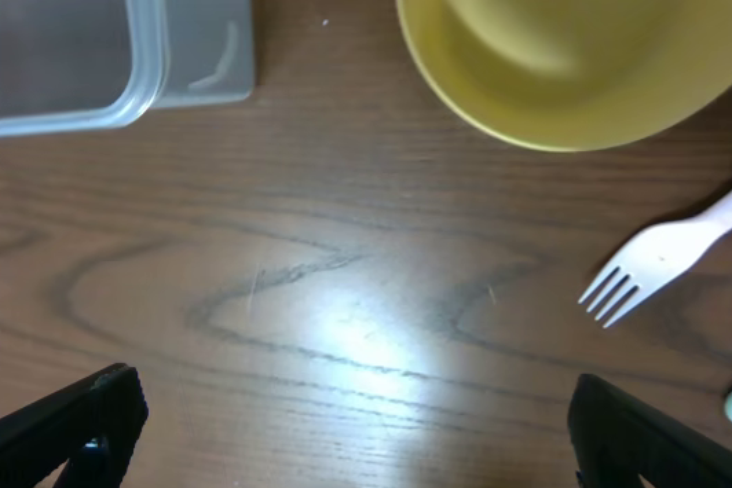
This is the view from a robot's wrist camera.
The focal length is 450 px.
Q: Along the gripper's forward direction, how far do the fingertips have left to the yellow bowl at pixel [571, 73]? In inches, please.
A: 4.9 in
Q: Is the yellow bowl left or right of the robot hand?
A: right
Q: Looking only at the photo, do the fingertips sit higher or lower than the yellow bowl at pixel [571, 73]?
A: lower
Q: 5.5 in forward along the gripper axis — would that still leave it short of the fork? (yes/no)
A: no
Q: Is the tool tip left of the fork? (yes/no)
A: yes
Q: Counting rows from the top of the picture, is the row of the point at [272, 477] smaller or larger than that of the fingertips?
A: larger
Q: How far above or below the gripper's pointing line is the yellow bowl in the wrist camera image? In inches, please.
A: up: 2.3 in
